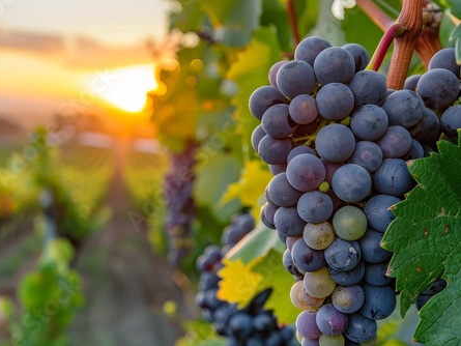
- I'd like to know the width of the single round grape at x=393, y=177.
- The single round grape at x=393, y=177 is approximately 0.6 inches in width.
- I'd like to know the width of the green grape at x=349, y=223.
- The green grape at x=349, y=223 is approximately 0.5 inches in width.
- What is the Euclidean distance between the bunch of dark grapes at x=179, y=203 and the yellow leaf at x=249, y=186?
- The distance from the bunch of dark grapes at x=179, y=203 to the yellow leaf at x=249, y=186 is 19.5 inches.
